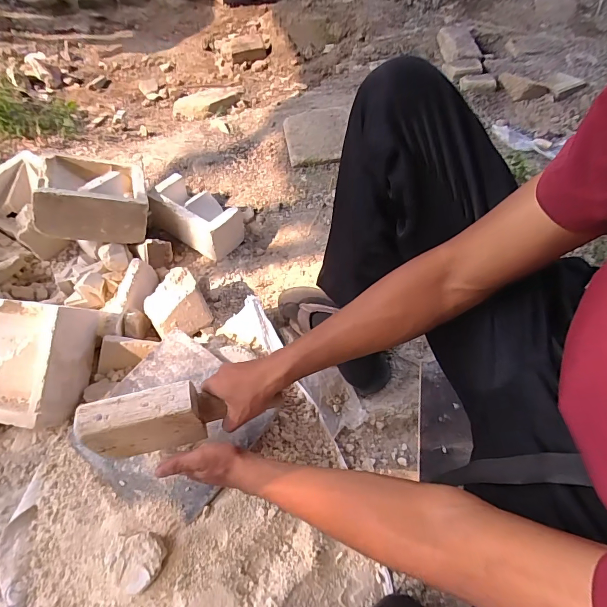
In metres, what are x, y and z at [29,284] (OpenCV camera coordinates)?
(-0.624, -0.043, 0.863)

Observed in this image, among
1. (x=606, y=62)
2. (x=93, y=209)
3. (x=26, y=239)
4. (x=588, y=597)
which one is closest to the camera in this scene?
(x=588, y=597)

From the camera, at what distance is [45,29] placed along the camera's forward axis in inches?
74.55

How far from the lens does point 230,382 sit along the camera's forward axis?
0.501m

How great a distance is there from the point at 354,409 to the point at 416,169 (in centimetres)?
42.4

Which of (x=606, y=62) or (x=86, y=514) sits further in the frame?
(x=606, y=62)

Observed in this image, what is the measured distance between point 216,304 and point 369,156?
478 mm

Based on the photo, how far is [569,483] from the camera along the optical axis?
29.9 centimetres

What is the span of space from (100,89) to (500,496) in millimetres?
2060

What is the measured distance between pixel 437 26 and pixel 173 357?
5.680ft

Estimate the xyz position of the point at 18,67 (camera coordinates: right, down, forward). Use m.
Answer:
(-1.222, -1.010, 1.622)

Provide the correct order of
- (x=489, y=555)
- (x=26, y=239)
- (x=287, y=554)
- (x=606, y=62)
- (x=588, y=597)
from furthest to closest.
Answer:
(x=606, y=62), (x=26, y=239), (x=287, y=554), (x=489, y=555), (x=588, y=597)

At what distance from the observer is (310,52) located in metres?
1.721

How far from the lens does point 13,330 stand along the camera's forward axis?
64.9 centimetres

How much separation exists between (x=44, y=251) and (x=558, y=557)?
1027 mm

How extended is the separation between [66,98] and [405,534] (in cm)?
204.7

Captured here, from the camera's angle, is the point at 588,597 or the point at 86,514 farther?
the point at 86,514

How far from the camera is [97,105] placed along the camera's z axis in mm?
1607

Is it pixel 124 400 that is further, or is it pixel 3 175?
pixel 3 175

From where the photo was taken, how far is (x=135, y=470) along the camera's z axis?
57.3 cm

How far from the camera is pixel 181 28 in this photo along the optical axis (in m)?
2.105

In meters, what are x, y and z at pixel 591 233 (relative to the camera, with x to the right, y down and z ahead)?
(0.238, -0.058, 0.313)

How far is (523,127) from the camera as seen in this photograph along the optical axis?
3.857ft
